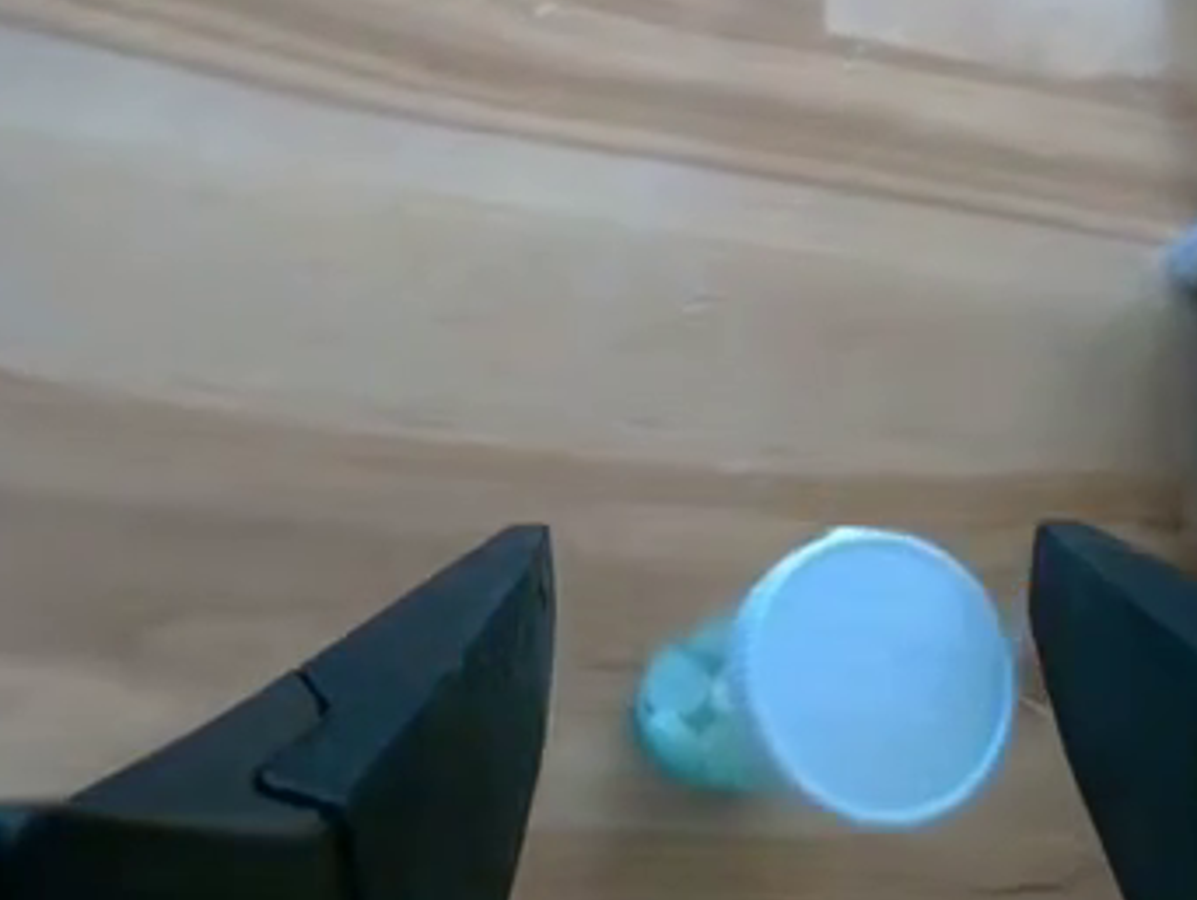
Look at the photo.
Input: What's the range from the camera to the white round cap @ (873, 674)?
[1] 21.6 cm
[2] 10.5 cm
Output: [2] 10.5 cm
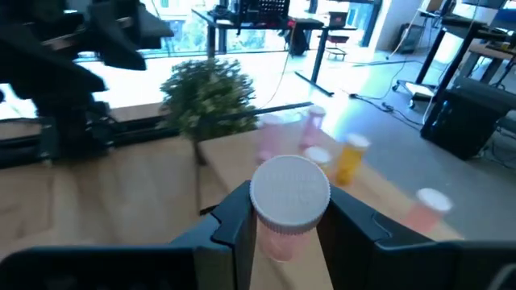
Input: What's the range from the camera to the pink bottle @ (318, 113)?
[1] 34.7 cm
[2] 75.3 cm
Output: [1] 34.7 cm
